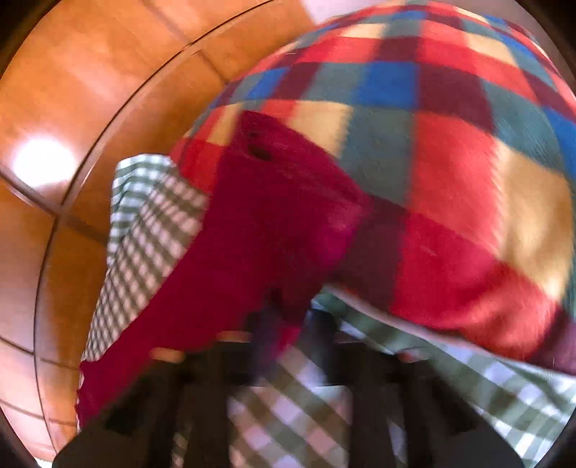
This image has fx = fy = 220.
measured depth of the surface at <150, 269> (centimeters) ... 22
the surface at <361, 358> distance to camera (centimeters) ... 7
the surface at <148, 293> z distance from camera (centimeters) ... 21
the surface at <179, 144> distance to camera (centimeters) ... 28
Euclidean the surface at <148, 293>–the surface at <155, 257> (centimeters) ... 4
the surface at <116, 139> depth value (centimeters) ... 29
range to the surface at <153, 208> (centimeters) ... 28
